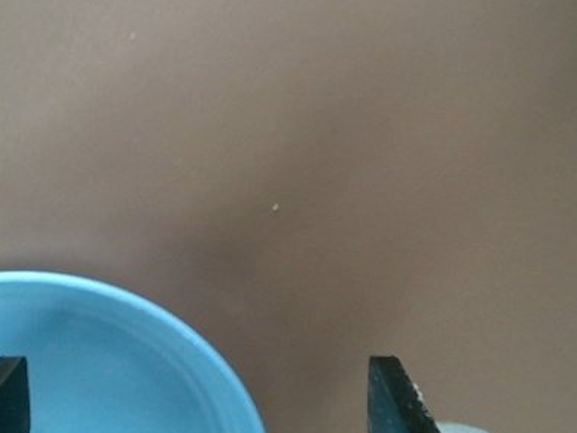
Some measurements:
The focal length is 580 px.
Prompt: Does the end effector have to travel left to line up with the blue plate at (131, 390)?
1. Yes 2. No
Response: 1.

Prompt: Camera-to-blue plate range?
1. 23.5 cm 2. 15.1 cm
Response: 1.

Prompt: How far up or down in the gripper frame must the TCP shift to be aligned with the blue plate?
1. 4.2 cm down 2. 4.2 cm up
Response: 1.

